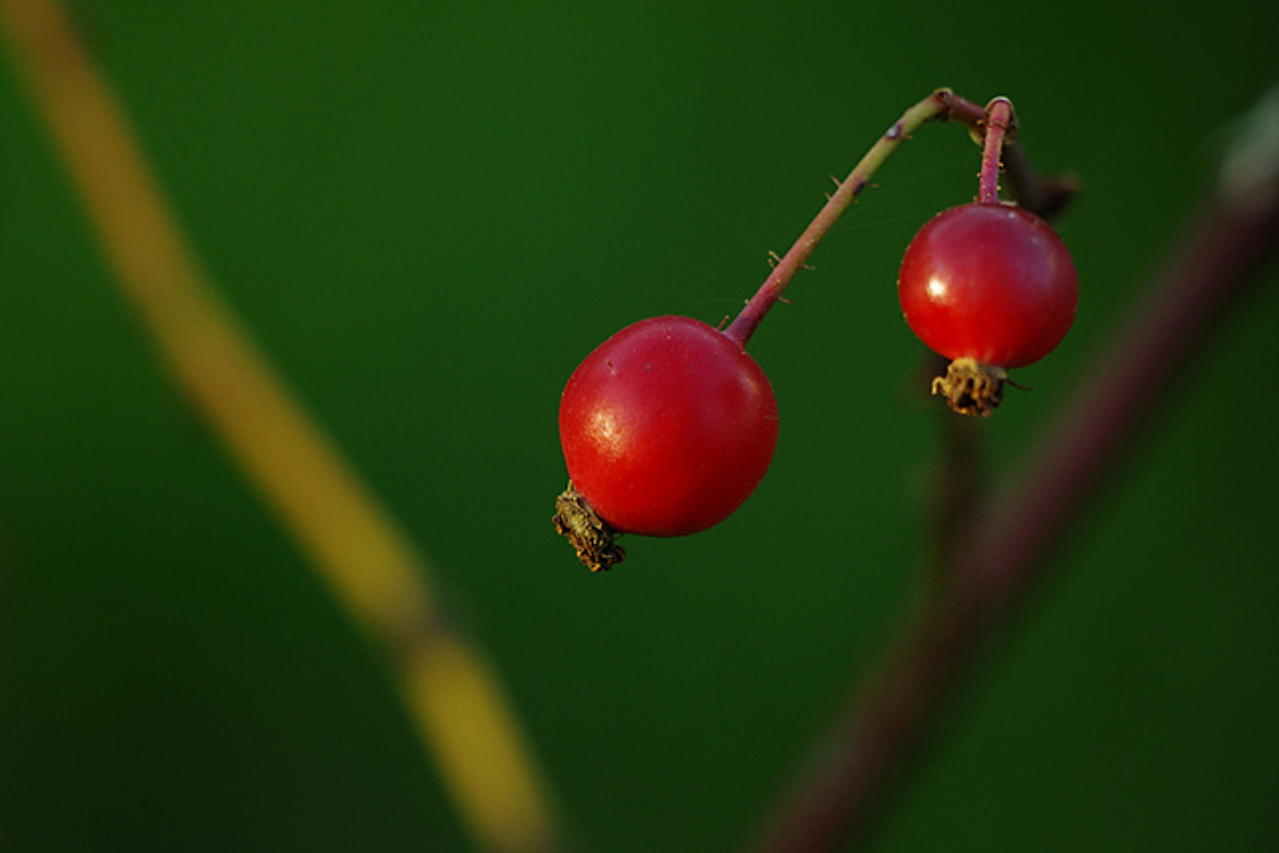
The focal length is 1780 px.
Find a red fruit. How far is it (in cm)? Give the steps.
Location: (668, 428)
Edges: (584, 560), (738, 342)
Size in pixels = √((738 - 584)² + (560 - 342)²) = 267 px
Physical size ≈ 1.2 cm
Depth = focal length × physical size / size in pixels = 1780 × 1.2 / 267 = 8.0 cm
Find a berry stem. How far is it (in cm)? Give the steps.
Location: (846, 198)
Edges: (726, 334), (950, 90)
Size in pixels = √((950 - 726)² + (334 - 90)²) = 331 px
Physical size ≈ 1.6 cm
Depth = focal length × physical size / size in pixels = 1780 × 1.6 / 331 = 8.6 cm
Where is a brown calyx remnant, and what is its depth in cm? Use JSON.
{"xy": [586, 532], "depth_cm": 8.5}
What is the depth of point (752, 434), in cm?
8.3
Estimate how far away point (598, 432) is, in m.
0.083
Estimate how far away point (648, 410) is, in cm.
8.1
